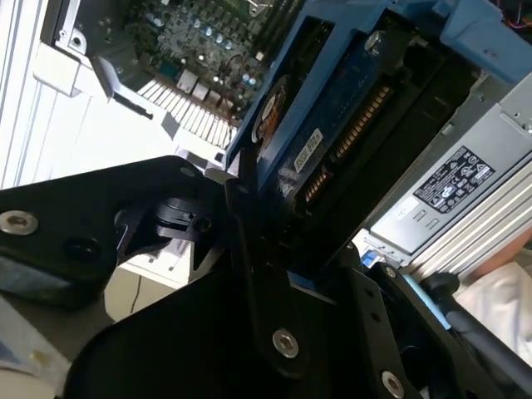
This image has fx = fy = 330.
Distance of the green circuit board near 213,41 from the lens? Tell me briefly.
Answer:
The camera sees the green circuit board near 213,41 at a depth of 15.4 inches.
